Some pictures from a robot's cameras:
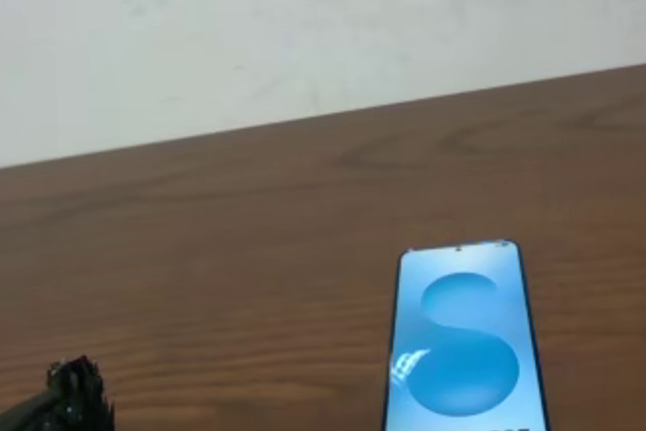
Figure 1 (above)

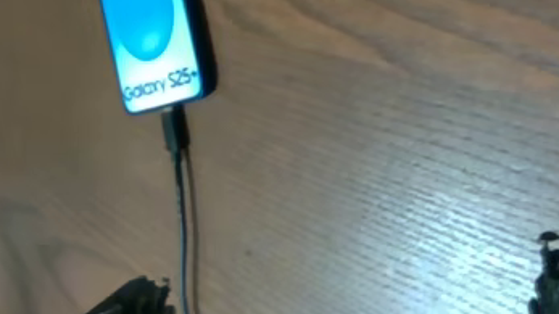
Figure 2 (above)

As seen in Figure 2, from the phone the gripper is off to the right.
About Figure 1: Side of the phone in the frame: right.
